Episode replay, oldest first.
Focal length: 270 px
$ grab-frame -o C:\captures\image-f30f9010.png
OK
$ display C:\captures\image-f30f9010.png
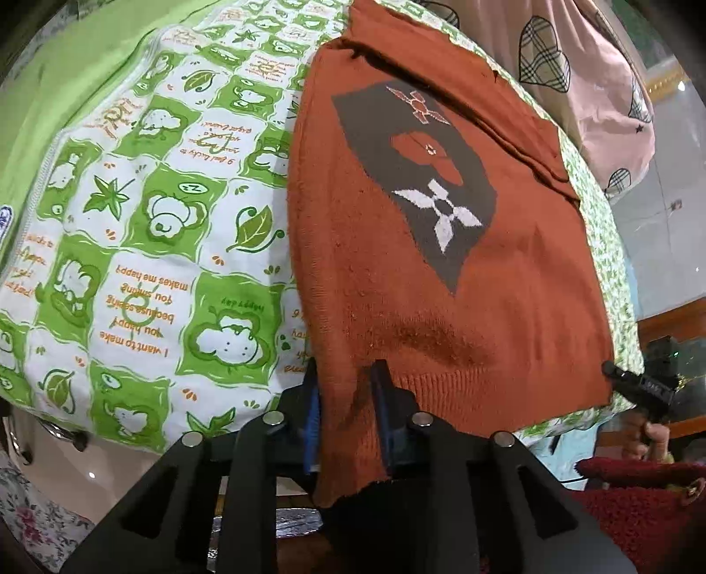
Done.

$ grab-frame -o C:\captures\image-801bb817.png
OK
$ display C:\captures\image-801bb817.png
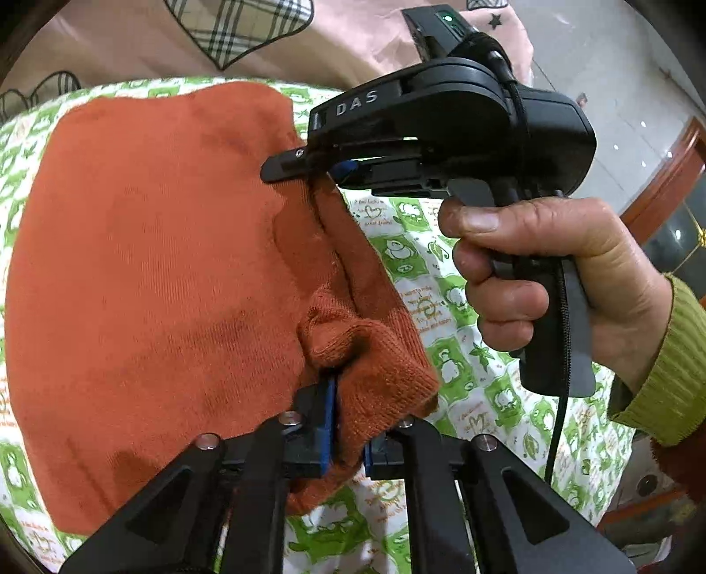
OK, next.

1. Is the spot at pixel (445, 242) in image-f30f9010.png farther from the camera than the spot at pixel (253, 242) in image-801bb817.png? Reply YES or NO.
YES
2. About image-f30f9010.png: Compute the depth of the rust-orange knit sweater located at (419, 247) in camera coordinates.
0.156 m
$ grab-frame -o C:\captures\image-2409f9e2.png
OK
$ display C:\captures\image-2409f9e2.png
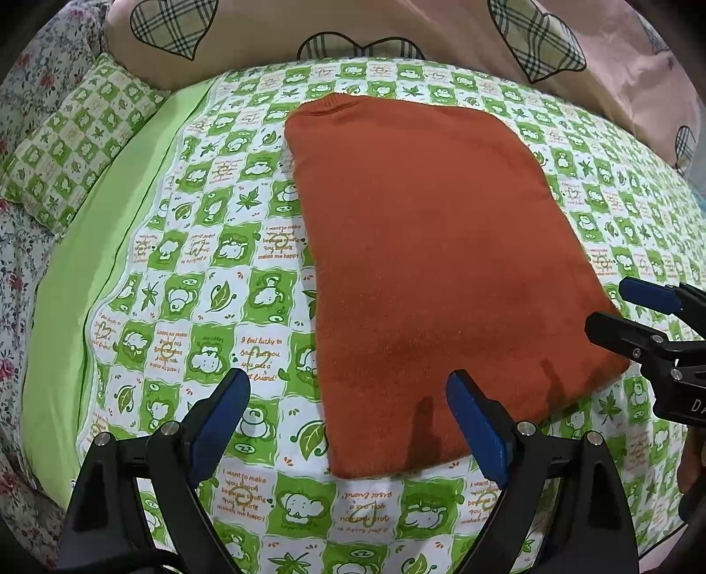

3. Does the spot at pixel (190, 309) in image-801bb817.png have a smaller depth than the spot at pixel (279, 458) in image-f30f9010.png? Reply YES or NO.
NO
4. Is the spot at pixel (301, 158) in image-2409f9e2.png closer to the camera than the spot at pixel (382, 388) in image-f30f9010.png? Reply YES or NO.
NO
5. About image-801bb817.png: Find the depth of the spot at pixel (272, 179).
0.158 m
